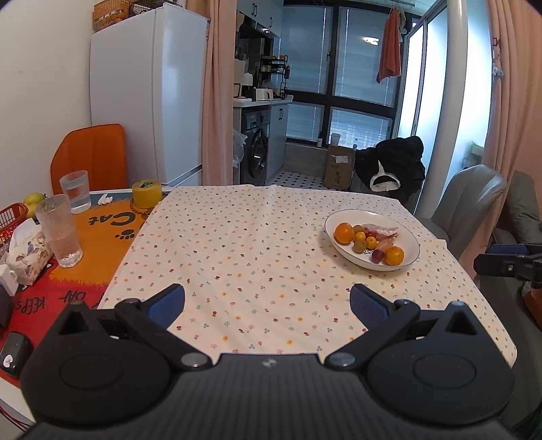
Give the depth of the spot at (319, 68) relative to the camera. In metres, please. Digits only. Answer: 2.490
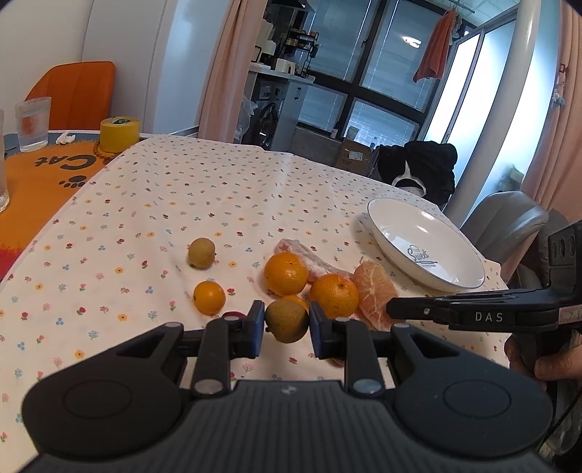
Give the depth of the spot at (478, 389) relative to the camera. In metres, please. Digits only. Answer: 0.048
